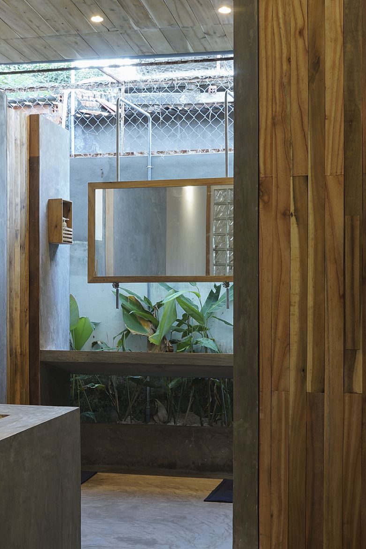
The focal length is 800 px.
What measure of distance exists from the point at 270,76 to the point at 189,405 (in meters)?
3.02

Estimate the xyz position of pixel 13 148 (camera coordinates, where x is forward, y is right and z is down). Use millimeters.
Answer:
(5317, -1113, -819)

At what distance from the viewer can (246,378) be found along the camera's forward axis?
125 inches

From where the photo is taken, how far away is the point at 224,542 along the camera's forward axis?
3902 mm

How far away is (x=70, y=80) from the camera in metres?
6.40

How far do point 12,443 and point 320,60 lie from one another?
1.89 metres

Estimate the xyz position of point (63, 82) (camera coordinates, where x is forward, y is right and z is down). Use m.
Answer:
(6.56, -0.96, -1.53)

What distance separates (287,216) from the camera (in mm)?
3186

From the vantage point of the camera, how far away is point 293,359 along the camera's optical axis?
3148mm

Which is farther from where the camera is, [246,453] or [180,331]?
[180,331]

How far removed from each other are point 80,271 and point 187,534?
2.69 m

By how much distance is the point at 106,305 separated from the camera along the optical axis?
6.08 meters

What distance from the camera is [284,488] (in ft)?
10.3

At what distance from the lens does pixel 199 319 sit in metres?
5.70

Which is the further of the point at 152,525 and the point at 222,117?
the point at 222,117

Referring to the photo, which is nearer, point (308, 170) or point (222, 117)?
point (308, 170)

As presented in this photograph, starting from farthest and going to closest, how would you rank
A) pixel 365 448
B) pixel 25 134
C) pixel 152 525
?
pixel 25 134 > pixel 152 525 > pixel 365 448

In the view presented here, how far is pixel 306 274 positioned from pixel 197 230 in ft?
8.11

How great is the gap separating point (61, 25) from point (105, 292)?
2.07m

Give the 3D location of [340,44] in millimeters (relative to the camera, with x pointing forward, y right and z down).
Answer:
(3161, 603, -875)

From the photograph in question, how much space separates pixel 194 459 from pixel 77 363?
1092 millimetres

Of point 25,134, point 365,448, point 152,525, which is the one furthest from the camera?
point 25,134

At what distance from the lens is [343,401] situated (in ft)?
10.1
